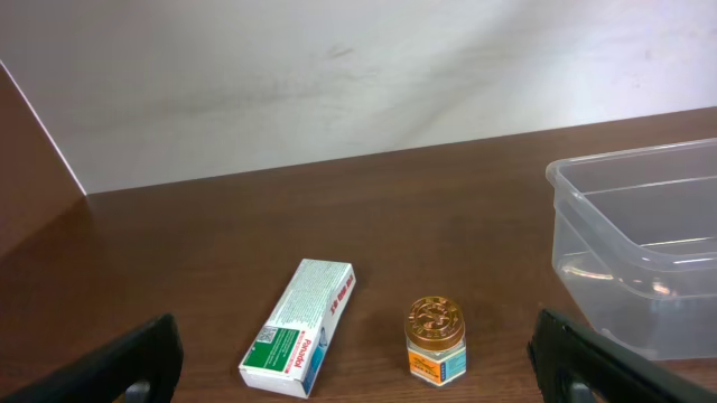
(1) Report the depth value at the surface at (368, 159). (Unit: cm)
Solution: 61.0 centimetres
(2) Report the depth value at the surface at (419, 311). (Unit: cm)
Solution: 24.7 centimetres
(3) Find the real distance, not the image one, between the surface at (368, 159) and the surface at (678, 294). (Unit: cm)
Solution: 45.6 centimetres
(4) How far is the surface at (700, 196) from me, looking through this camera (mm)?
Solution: 306 millimetres
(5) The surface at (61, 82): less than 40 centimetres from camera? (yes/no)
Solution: No
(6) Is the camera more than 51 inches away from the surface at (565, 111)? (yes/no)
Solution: No
